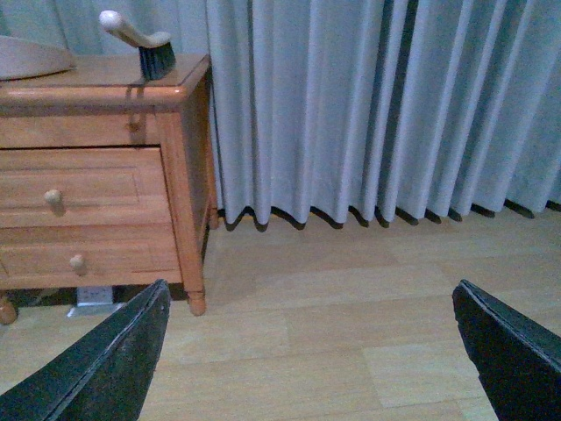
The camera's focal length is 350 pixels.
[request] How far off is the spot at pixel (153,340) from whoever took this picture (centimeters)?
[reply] 9.0
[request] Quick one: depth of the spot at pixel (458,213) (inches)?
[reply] 43.0
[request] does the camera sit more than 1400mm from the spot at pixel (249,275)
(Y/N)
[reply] N
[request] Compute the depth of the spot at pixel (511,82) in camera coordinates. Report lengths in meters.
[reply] 0.922
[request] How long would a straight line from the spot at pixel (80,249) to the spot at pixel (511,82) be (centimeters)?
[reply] 111.2
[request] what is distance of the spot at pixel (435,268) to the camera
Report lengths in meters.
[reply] 0.961
